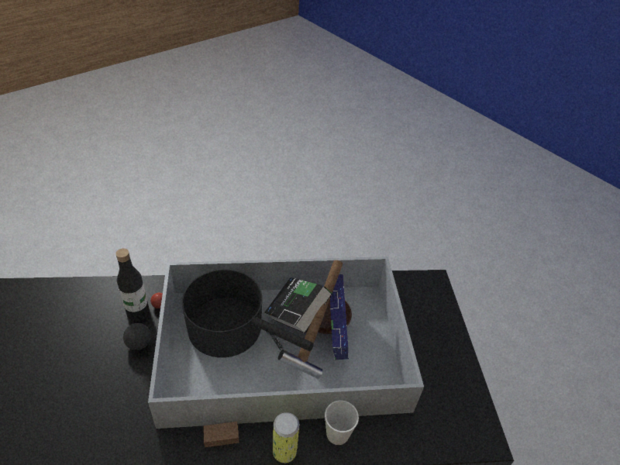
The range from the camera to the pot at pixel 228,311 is 5 ft.
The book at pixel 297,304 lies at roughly 4 ft from the camera.
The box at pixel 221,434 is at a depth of 4 ft.
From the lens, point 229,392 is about 4 ft away.
